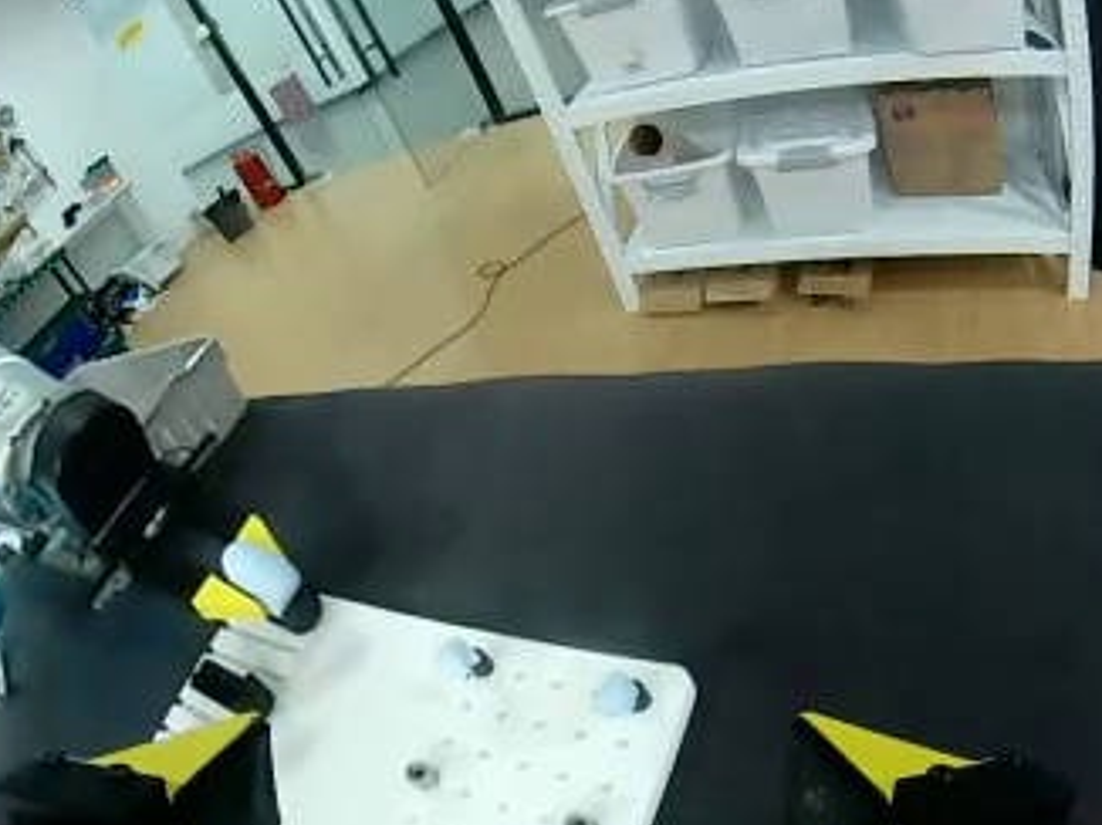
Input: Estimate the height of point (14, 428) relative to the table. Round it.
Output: About 18 centimetres.
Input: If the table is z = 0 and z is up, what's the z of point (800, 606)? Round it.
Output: About 0 centimetres.
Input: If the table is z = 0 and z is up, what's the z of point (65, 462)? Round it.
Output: About 16 centimetres.
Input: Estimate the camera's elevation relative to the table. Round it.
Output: About 27 centimetres.
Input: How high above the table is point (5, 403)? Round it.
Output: About 19 centimetres.
